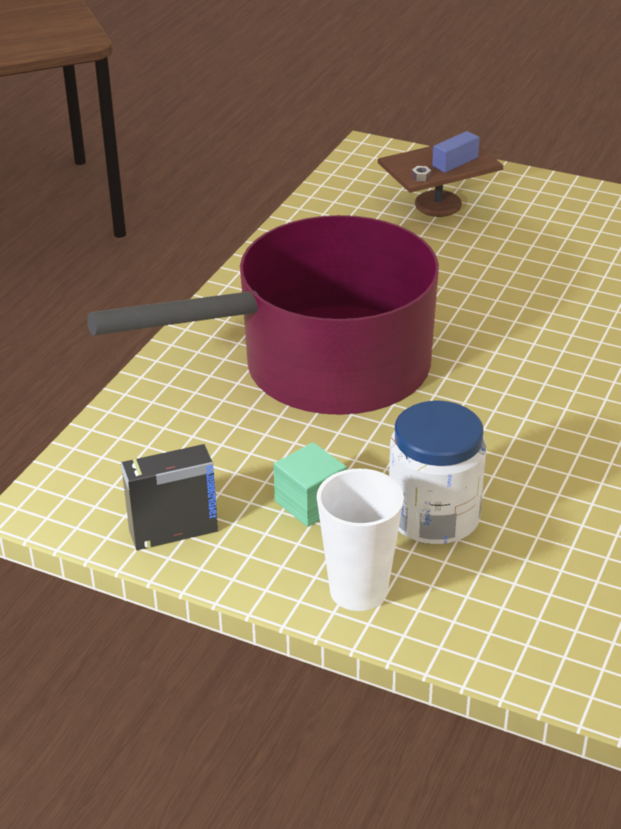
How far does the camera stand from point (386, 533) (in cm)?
113.7

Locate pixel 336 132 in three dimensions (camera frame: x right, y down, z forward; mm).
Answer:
(68, -727, 3633)

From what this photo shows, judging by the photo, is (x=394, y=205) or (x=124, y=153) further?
(x=124, y=153)

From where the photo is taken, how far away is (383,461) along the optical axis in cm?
135.0

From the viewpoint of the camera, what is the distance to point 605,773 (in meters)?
2.02

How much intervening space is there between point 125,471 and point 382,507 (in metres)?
0.22

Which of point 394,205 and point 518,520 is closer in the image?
point 518,520

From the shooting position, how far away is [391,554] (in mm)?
1166

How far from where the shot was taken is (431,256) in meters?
1.43

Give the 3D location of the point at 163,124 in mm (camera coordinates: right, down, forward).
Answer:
(-384, -758, 3680)

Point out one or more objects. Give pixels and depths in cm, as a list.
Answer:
- nut [421,173]: 165.4 cm
- box [170,496]: 122.9 cm

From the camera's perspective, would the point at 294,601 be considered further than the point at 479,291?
No

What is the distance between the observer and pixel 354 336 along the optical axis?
1347mm

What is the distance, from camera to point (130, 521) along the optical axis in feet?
4.09

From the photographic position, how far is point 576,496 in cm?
130.6

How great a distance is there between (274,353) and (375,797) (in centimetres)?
86.4

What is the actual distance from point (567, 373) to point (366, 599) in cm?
40.3

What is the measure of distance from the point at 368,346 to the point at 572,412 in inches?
8.67
